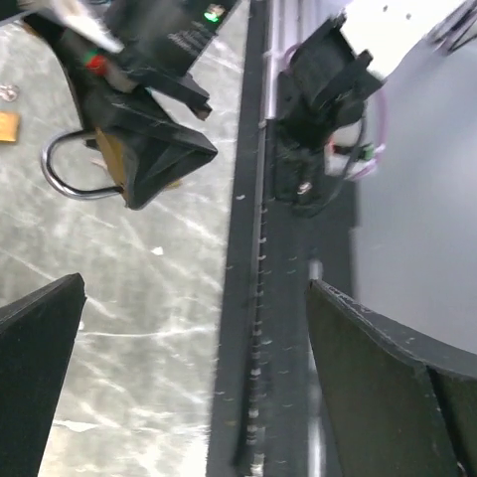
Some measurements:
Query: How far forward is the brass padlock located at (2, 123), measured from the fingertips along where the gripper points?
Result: 27.7 cm
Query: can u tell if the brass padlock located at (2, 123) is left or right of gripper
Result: left
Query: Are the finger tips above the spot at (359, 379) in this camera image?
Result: yes
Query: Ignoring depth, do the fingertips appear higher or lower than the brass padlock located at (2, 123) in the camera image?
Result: lower
